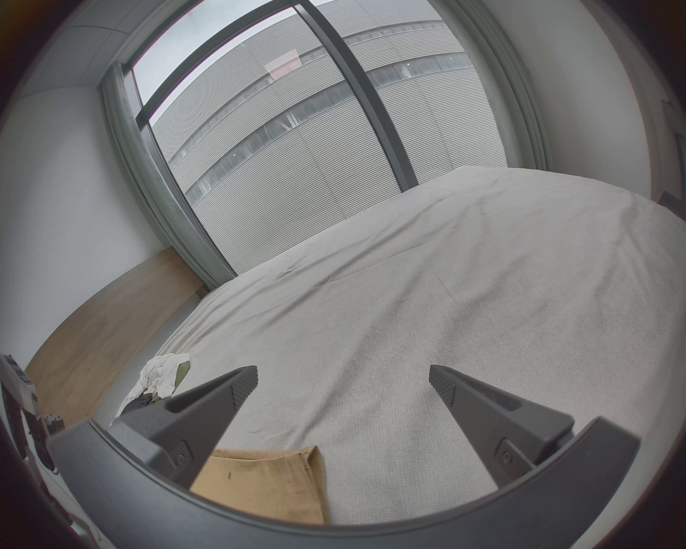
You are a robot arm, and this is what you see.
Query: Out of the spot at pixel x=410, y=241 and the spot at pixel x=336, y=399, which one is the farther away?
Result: The spot at pixel x=410, y=241
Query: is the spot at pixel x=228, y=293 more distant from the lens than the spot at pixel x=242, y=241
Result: No
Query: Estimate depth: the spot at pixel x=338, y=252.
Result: Around 559 mm
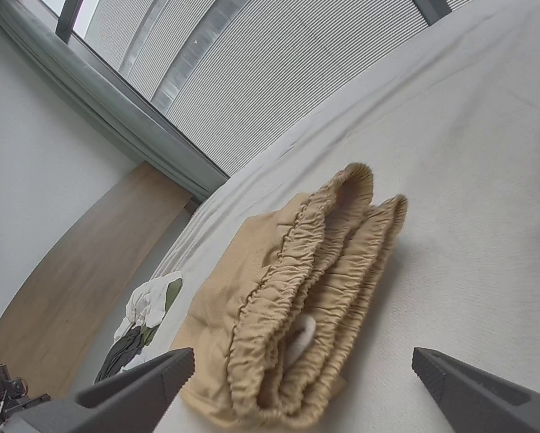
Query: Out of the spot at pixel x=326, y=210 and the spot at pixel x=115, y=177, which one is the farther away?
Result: The spot at pixel x=115, y=177
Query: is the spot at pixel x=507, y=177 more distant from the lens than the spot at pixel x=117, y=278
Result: No
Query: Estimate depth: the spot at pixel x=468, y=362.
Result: Around 63 mm
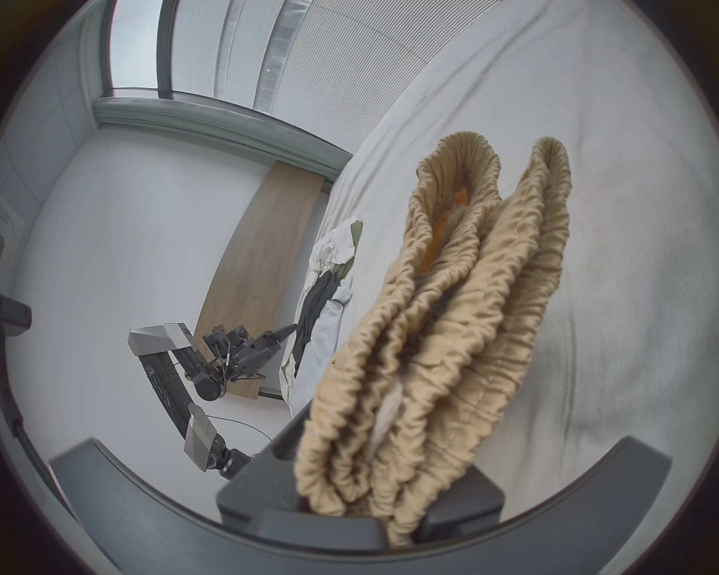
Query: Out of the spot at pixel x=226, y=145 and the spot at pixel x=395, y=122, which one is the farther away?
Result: The spot at pixel x=226, y=145
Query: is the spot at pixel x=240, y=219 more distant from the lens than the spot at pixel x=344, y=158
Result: No
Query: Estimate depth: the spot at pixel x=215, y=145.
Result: Around 975 mm
